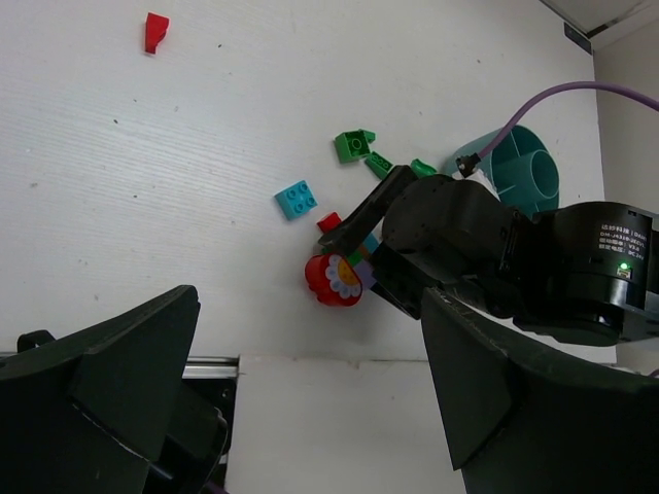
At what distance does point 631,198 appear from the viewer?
2.762ft

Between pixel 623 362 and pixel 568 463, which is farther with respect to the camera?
pixel 623 362

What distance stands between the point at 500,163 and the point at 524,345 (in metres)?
0.508

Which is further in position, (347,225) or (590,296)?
(347,225)

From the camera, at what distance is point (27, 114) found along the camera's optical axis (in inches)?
13.13

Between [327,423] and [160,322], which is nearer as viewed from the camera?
[160,322]

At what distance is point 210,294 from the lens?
391mm

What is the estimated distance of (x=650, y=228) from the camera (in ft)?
0.771

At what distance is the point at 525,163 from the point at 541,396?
49.6cm

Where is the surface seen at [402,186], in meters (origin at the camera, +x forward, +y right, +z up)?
(0.373, 0.074, 0.059)

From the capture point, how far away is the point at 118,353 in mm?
94

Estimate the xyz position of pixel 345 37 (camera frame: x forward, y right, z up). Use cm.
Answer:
(52.1, 3.1, 27.7)

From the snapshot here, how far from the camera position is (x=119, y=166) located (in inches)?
14.34

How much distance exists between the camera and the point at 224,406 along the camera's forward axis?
0.379 m

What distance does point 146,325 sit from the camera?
0.109 metres

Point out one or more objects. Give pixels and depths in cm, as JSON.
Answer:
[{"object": "bowl", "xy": [535, 170], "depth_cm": 53.4}]

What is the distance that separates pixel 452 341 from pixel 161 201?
0.333m

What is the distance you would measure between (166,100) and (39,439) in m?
0.386
